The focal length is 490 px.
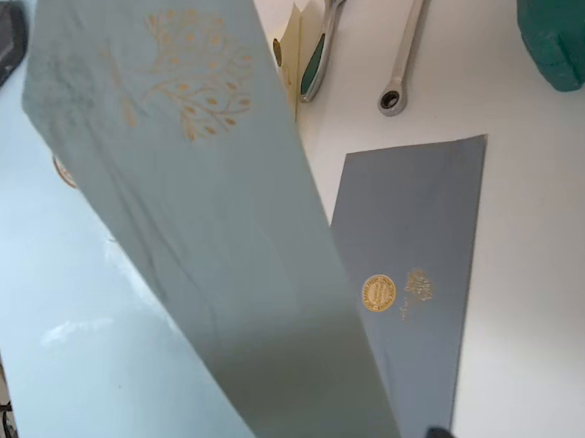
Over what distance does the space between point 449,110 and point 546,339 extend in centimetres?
16.3

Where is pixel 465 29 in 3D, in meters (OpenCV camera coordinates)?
(0.130, -0.140, 0.413)

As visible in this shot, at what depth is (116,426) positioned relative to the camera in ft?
0.440

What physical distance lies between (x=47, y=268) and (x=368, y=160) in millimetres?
317

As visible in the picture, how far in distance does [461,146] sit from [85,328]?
308 mm

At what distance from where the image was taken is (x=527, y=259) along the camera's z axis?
0.324 meters

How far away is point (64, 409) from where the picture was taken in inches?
5.48

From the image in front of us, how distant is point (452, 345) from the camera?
0.329 meters

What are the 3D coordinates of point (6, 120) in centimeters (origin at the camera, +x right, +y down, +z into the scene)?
(-9.3, -3.0, 14.4)

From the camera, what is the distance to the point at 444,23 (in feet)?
1.403

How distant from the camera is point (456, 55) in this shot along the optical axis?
1.339 feet

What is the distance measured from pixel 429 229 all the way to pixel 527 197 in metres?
0.060

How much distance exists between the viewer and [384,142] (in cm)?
41.6

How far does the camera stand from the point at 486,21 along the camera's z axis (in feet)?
1.326

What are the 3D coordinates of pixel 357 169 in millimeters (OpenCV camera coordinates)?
(49, -40, 422)

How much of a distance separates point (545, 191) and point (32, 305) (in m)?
0.301

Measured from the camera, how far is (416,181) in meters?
0.386
